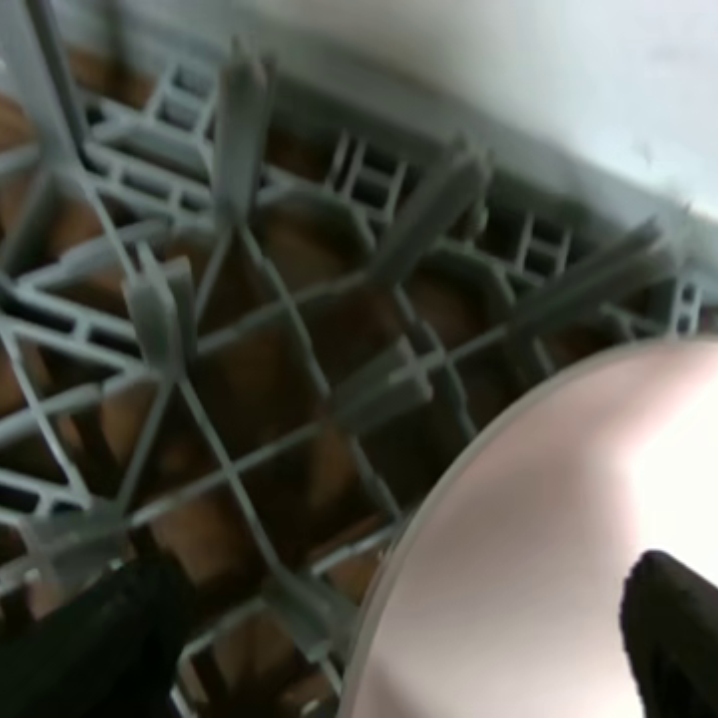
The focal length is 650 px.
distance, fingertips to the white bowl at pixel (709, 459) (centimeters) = 7
